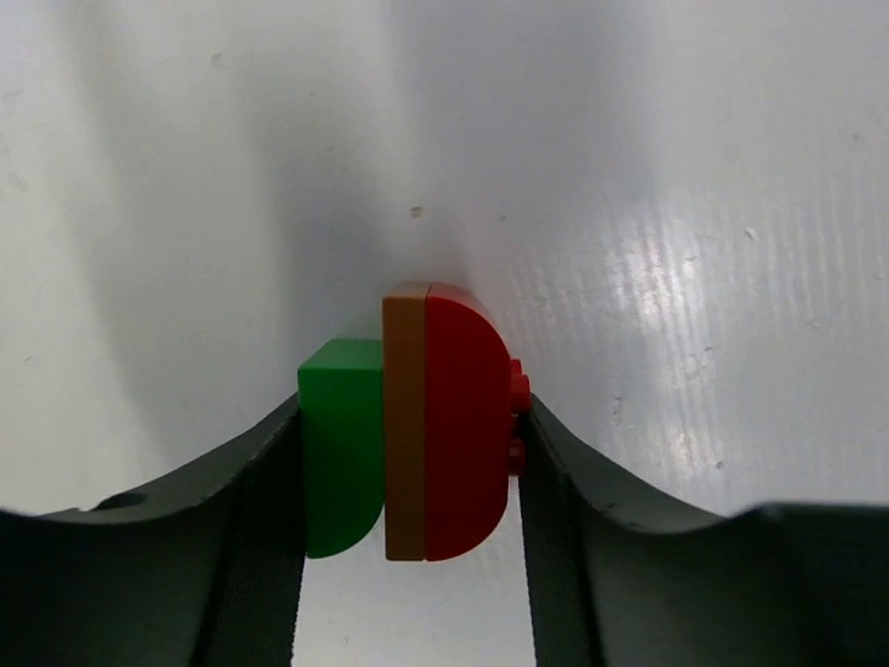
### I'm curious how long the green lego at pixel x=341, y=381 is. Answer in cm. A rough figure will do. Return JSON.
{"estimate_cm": 5}

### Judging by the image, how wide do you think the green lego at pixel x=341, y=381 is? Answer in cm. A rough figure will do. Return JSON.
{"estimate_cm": 2}

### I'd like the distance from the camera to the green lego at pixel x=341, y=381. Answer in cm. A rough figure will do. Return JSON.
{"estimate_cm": 12}

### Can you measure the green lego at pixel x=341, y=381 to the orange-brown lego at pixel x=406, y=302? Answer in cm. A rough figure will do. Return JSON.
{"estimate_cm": 2}

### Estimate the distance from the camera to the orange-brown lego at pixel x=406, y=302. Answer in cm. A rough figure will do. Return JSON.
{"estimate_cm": 11}

